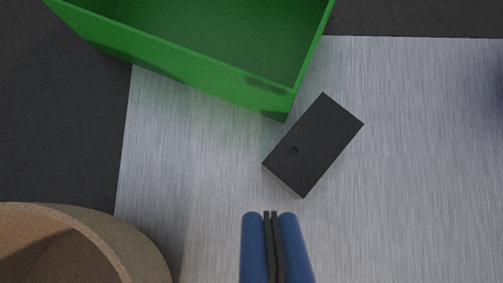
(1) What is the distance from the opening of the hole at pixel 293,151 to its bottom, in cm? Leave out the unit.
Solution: 0.4
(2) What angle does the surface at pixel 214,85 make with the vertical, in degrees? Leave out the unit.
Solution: 0
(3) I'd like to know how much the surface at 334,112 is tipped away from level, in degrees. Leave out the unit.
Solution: 0
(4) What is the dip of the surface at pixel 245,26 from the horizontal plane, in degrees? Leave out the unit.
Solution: 0
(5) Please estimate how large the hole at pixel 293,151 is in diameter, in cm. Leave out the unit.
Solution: 0.6
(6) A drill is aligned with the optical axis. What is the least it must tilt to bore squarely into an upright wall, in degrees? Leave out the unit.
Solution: 79
